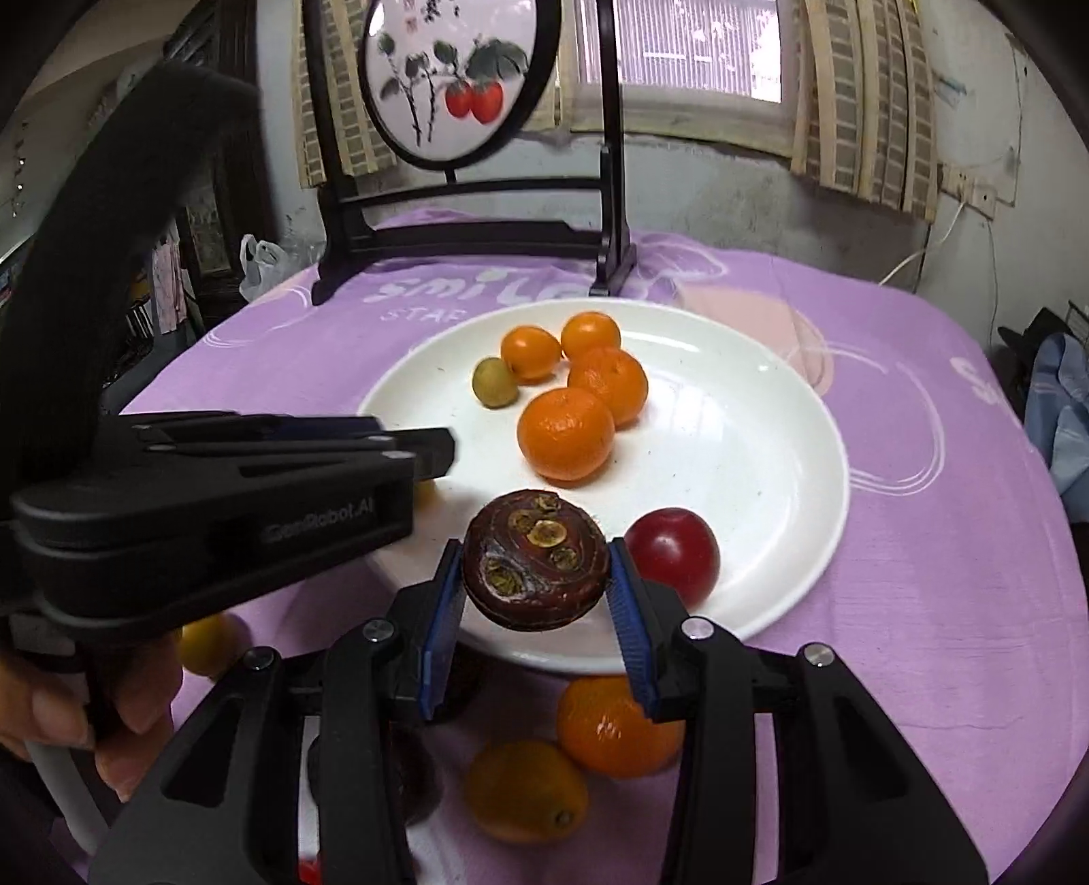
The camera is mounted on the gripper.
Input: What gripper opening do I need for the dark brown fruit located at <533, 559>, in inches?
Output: 1.6 in
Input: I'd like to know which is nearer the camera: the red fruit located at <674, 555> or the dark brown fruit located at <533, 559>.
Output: the dark brown fruit
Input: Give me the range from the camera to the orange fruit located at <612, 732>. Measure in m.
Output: 0.103 m
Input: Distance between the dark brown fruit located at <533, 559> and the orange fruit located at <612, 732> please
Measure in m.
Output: 0.061 m
